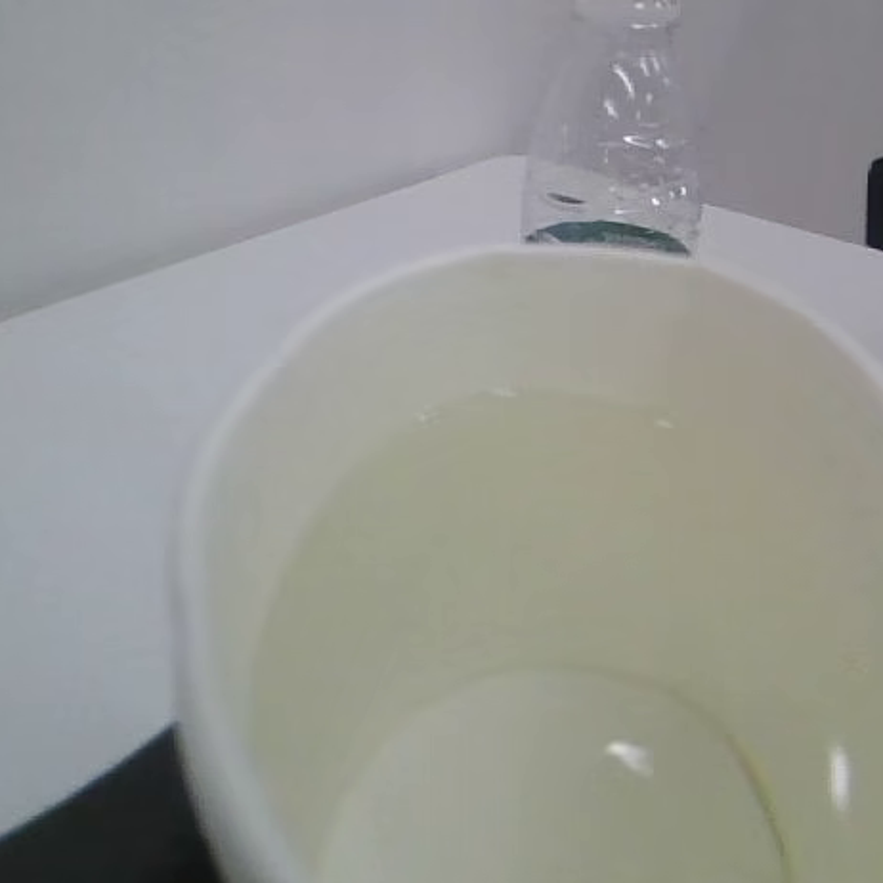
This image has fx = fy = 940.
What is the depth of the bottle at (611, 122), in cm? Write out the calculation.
Physical size ≈ 4.6 cm
Opposite edges: (540, 118), (691, 127)
Size in pixels = √((691 - 540)² + (127 - 118)²) = 151 px
Depth = focal length · physical size / size in pixels = 940 · 4.6 / 151 = 28.6 cm
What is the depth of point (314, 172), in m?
0.554
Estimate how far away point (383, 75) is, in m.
0.563
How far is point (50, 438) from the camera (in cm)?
35.3
